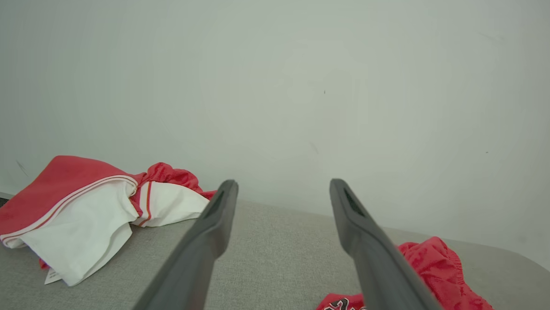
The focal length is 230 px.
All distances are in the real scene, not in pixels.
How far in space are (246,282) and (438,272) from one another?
203 millimetres

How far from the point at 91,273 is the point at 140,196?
11.1 centimetres

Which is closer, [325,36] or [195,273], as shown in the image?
[195,273]

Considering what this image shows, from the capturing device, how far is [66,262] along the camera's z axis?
0.705 feet

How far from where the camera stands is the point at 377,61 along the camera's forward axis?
60.6 centimetres

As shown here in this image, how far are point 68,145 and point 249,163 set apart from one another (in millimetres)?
517

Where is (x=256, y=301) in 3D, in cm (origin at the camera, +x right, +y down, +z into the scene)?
(-2.0, 15.2, 24.2)

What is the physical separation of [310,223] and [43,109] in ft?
2.51

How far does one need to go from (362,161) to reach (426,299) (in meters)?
0.68

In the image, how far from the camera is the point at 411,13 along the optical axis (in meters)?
0.57

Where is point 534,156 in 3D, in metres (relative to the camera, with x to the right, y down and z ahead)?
(0.829, 0.006, 0.699)

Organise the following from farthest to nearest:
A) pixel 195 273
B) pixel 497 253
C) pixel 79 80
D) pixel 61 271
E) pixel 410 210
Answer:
pixel 410 210 > pixel 79 80 > pixel 497 253 > pixel 61 271 > pixel 195 273

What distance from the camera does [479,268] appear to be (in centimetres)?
40.6

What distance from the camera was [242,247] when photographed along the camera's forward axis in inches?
12.46

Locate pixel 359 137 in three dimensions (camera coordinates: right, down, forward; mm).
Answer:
(242, -49, 667)

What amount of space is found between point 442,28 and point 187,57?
66.4 centimetres

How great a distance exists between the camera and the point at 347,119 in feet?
2.13

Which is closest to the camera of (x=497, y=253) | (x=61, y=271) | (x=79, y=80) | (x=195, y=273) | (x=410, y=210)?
(x=195, y=273)

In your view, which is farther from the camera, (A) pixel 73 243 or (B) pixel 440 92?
(B) pixel 440 92

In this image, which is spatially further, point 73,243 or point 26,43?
point 26,43

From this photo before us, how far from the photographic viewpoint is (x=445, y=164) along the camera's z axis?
702 mm

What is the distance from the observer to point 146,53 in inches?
22.78

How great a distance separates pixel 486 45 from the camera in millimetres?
600
